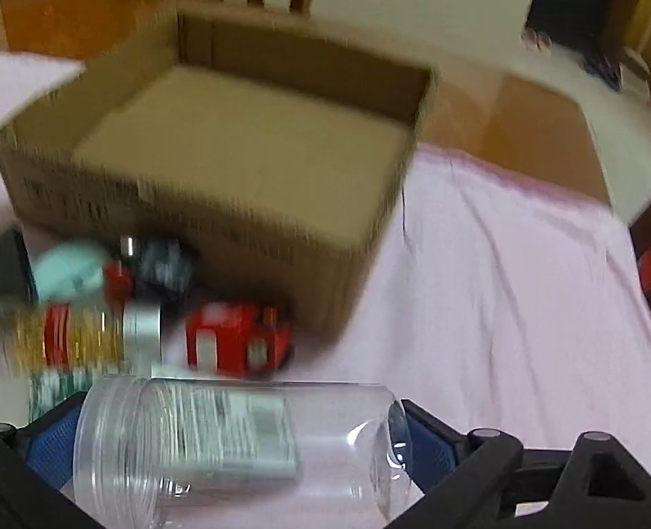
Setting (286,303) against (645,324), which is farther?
(645,324)

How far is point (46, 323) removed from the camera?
225 millimetres

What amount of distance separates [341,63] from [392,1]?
1.79 m

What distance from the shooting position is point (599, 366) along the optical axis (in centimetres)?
31.4

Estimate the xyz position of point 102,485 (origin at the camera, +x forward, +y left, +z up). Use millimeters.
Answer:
(103, 52, -53)

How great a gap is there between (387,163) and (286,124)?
92mm

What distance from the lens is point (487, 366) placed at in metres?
0.30

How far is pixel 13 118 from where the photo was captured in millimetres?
279

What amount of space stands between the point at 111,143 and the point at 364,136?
8.27 inches

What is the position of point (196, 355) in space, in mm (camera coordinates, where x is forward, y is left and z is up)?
(243, 64, -45)

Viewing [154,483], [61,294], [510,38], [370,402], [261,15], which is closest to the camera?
[154,483]

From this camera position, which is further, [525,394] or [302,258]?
[525,394]

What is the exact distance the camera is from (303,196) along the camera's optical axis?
1.169 ft

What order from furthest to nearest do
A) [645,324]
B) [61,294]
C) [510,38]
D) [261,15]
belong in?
[510,38] > [261,15] > [645,324] > [61,294]

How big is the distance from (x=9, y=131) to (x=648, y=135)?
3042 millimetres

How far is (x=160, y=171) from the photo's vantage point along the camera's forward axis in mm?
352

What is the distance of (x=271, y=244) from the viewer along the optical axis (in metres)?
0.25

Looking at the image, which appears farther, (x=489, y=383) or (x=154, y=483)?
(x=489, y=383)

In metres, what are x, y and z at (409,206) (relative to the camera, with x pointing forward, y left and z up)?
(0.386, -0.066, 0.044)

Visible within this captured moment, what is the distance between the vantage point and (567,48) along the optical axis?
302.4cm

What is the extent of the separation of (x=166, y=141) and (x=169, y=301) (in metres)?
0.17

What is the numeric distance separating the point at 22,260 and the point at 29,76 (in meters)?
0.30

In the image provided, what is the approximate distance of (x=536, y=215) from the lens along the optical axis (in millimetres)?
408
